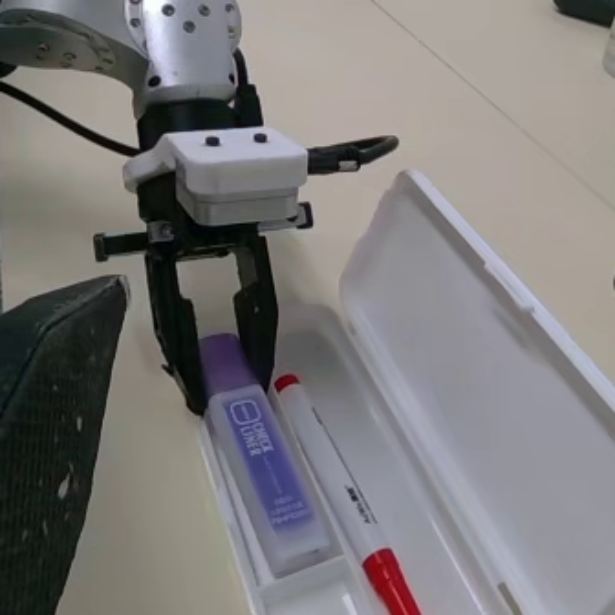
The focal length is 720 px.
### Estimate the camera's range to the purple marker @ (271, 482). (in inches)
11.9 inches

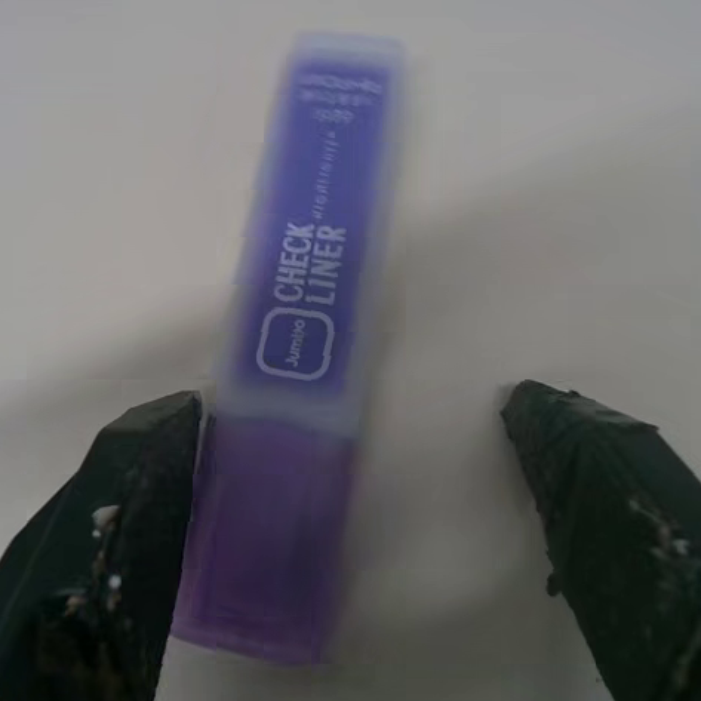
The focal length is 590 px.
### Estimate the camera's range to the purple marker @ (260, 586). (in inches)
3.8 inches

